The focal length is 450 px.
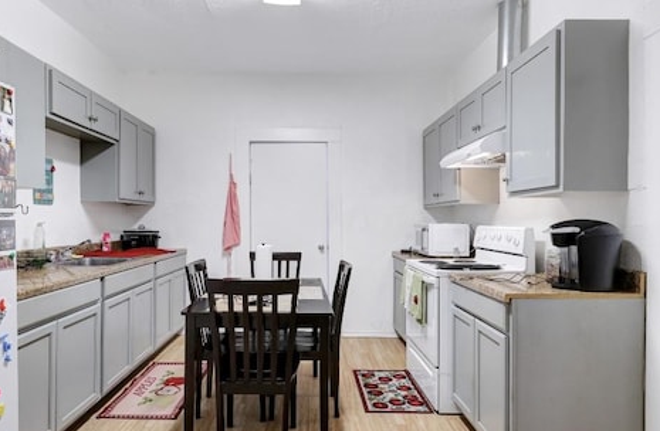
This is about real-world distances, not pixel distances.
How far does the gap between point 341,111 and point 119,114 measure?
6.91 ft

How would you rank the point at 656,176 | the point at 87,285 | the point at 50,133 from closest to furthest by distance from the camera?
the point at 656,176, the point at 87,285, the point at 50,133

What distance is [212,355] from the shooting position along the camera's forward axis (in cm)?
229

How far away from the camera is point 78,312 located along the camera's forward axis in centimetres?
243

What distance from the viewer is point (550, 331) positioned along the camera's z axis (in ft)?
6.57

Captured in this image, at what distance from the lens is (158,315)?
374 cm

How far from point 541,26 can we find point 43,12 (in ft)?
11.0

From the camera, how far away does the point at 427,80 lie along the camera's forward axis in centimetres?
467

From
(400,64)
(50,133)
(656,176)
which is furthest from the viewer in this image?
(400,64)

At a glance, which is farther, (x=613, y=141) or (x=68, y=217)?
(x=68, y=217)

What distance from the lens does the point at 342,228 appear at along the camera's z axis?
463cm

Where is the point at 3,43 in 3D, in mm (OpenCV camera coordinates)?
(-1683, -889, 2263)

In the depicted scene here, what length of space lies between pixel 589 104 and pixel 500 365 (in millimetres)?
1267

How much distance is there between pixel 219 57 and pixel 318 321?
2.91 m

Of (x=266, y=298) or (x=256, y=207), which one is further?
(x=256, y=207)

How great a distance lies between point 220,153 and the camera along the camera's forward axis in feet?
15.1

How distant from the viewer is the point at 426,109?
15.4ft

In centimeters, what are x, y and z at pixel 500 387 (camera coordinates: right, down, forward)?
(79, 80, 211)

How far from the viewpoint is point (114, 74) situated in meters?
4.32

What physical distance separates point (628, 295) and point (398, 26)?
8.09 ft

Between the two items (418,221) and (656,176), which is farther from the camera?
(418,221)

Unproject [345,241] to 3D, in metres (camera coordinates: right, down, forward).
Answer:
(0.16, 0.27, 4.63)

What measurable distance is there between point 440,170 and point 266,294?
249 cm
